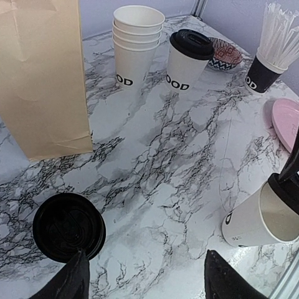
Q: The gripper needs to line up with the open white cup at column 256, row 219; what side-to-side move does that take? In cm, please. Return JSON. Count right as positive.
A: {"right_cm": 13.2}
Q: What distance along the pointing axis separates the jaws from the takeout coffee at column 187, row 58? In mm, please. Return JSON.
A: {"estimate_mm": 322}
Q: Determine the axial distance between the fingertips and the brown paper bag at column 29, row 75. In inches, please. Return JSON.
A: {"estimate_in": 5.1}
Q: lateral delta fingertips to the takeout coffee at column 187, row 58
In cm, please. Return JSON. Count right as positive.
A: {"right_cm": 7.5}
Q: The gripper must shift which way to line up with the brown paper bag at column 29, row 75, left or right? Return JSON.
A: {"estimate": "left"}
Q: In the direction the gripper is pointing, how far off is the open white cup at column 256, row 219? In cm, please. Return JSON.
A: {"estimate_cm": 10.5}
